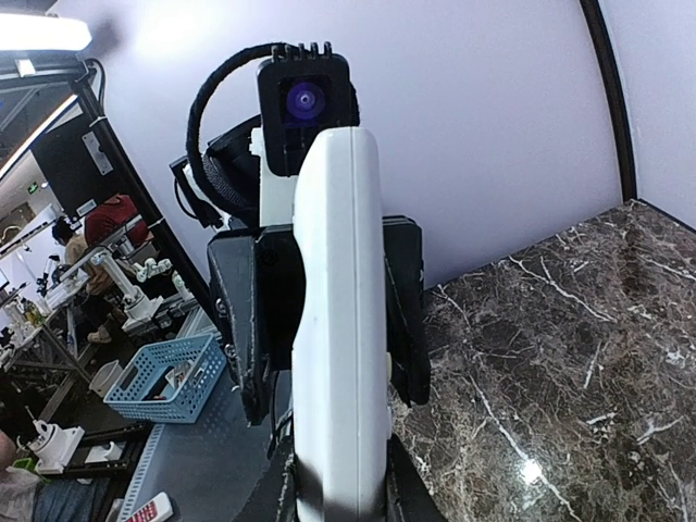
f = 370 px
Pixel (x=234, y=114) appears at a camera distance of 24.7 inches.
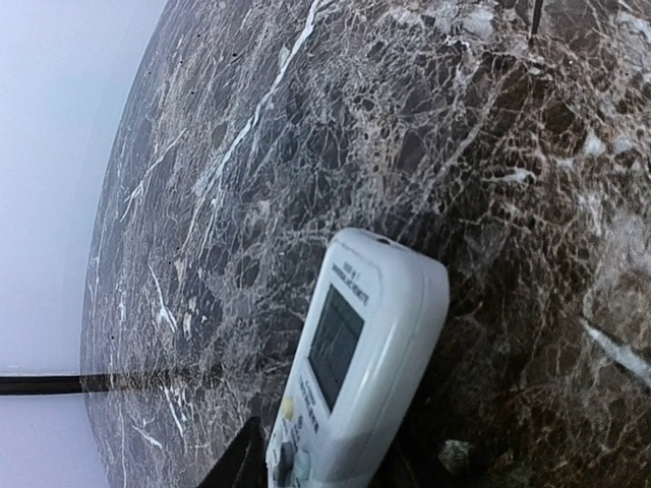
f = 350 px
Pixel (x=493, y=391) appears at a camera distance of 3.0 inches.
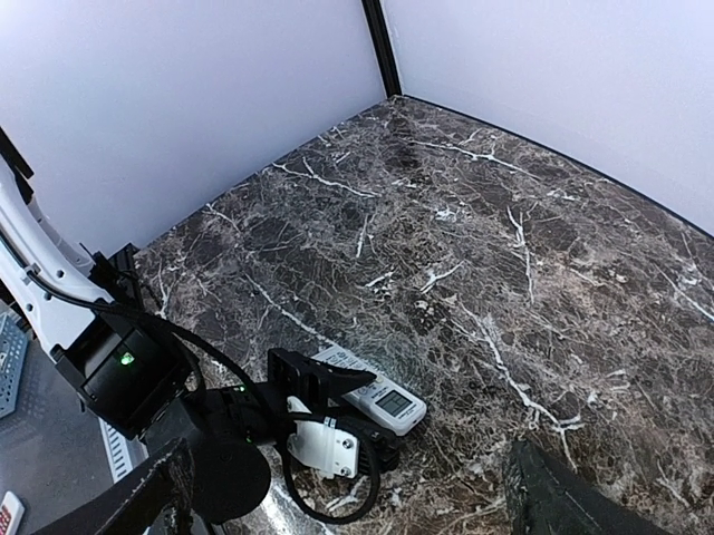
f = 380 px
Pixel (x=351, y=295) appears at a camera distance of 19.2 inches.
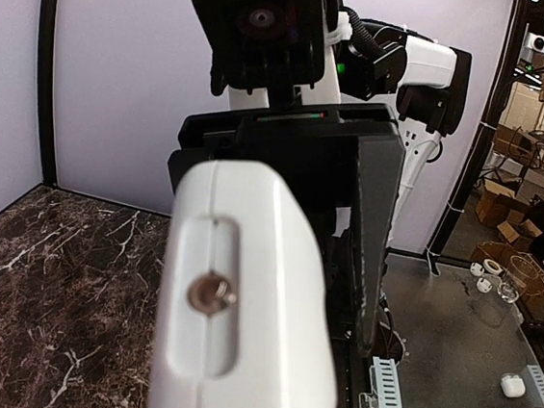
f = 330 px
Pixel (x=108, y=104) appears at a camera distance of 26.8 inches.
